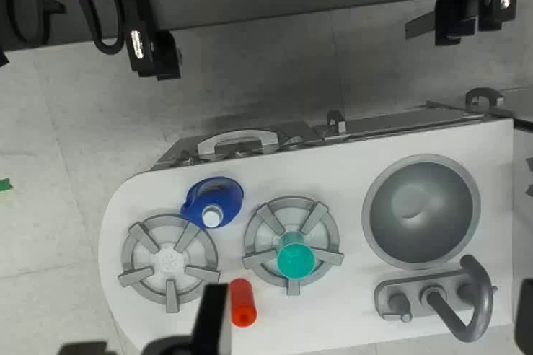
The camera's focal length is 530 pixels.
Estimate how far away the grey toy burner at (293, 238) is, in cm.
72.1
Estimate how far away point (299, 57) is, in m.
1.084
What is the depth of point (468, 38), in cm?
108.8
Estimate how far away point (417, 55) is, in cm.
109.3
